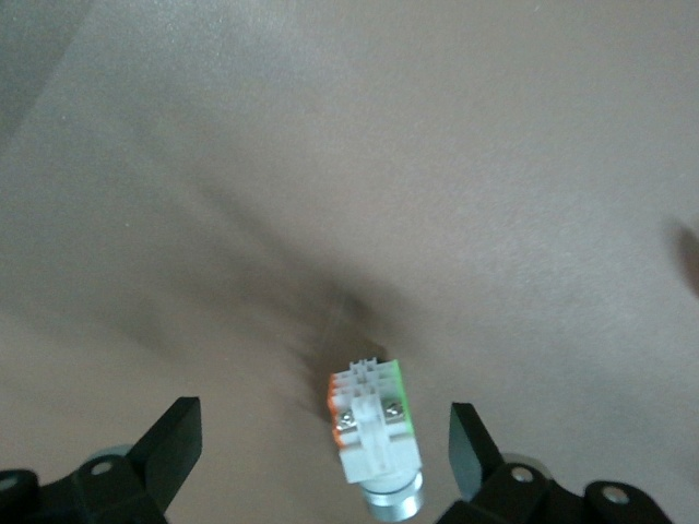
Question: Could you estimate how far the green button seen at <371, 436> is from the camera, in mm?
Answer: 150 millimeters

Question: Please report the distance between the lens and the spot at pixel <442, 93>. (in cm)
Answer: 16.3 centimeters

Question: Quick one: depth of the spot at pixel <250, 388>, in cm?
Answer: 19.1 centimeters

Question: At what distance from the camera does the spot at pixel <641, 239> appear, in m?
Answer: 0.176 meters

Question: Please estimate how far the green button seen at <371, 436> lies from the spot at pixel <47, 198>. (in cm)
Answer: 16.0 centimeters

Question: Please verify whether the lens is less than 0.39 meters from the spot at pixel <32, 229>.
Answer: Yes

